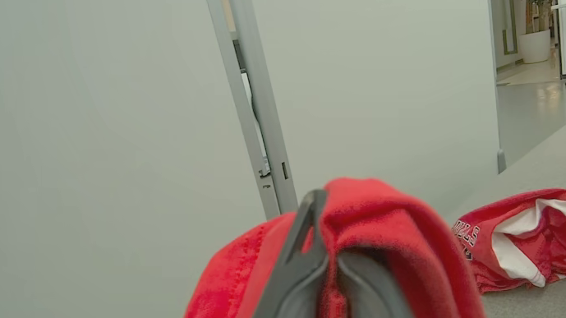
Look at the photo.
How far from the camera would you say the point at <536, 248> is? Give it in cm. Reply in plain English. From the lens, the point at <536, 248> is about 44.6 centimetres away.
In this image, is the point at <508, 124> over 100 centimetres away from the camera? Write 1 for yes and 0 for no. 1
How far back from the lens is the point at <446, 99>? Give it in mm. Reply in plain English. The range from the camera to the point at <446, 99> is 1151 millimetres.
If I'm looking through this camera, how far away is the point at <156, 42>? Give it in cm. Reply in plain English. From the viewpoint of this photo, the point at <156, 42> is 64.2 centimetres away.
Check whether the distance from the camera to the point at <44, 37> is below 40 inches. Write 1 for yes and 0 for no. 1
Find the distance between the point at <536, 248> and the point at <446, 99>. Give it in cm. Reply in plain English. The direct distance between the point at <536, 248> and the point at <446, 99> works out to 78.1 centimetres.
